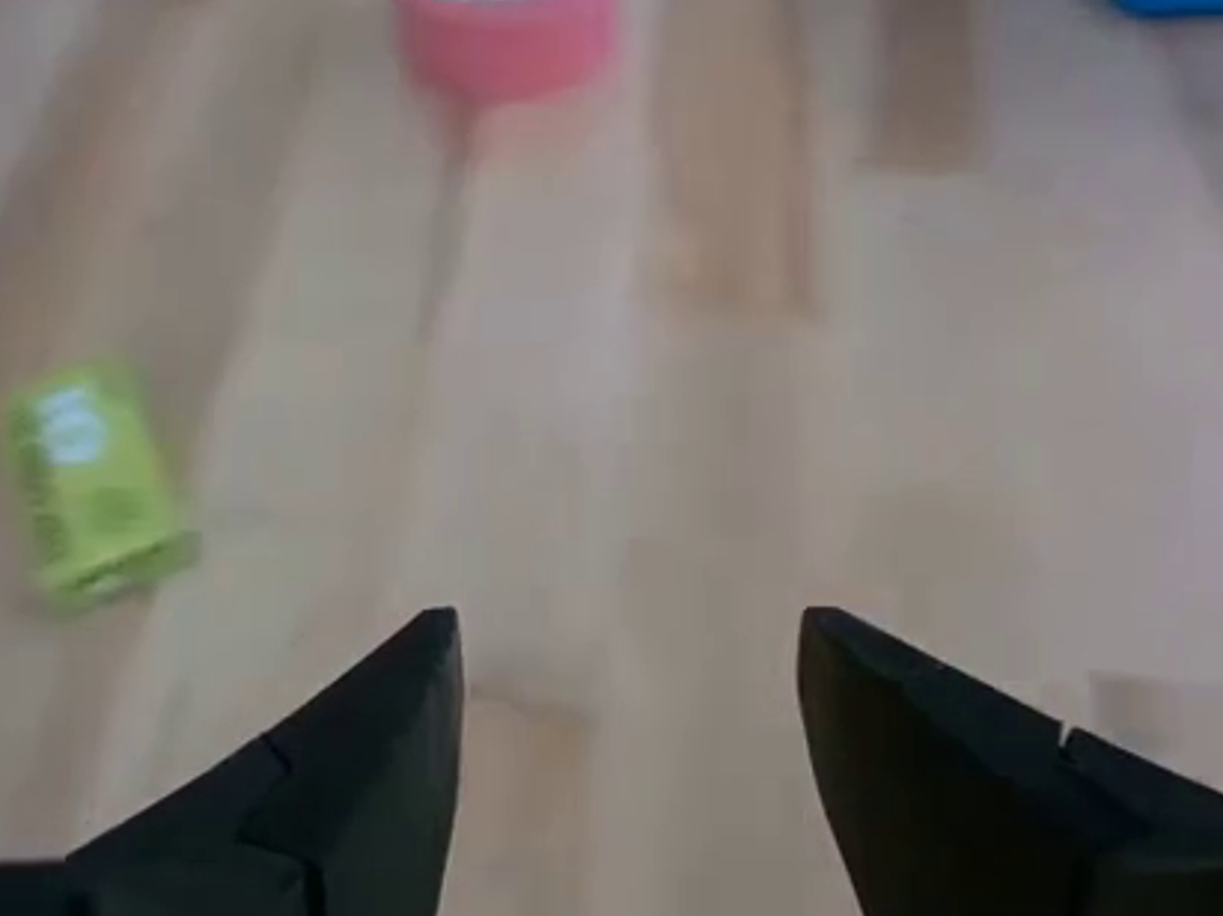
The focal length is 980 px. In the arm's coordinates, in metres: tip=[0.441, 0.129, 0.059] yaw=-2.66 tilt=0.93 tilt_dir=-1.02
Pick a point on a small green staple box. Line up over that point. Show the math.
Small green staple box: pixel (111, 533)
Spot straight below the gripper: (660, 820)
Gap right in the picture ≈ -0.100 m
Gap up in the picture ≈ 0.050 m
Picture right, in the arm's axes = (cos(yaw), sin(yaw)) = (cos(-2.66), sin(-2.66)) = (-0.886, -0.463)
Picture up, in the arm's axes = (-sin(yaw), cos(yaw)) = (0.463, -0.886)
Move = gap right × picture right + gap up × picture up = -0.100 × (-0.886, -0.463) + 0.050 × (0.463, -0.886) = (0.112, 0.002) m
New position = tip + move = (0.441, 0.129) + (0.112, 0.002) = (0.553, 0.131) m
Distance to move = √(0.112² + 0.002²) = 0.112 m
Lined up already (within 0.02 m)? 0.112 ≥ 0.02, so no
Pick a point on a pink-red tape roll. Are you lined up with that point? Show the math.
Pink-red tape roll: pixel (510, 46)
Spot straight below the gripper: (660, 820)
Gap right in the picture ≈ -0.027 m
Gap up in the picture ≈ 0.190 m
Picture right, in the arm's axes = (cos(yaw), sin(yaw)) = (cos(-2.66), sin(-2.66)) = (-0.886, -0.463)
Picture up, in the arm's axes = (-sin(yaw), cos(yaw)) = (0.463, -0.886)
Move = gap right × picture right + gap up × picture up = -0.027 × (-0.886, -0.463) + 0.190 × (0.463, -0.886) = (0.112, -0.156) m
New position = tip + move = (0.441, 0.129) + (0.112, -0.156) = (0.553, -0.027) m
Distance to move = √(0.112² + (-0.156)²) = 0.192 m
Lined up (within 0.02 m)? 0.192 ≥ 0.02, so no
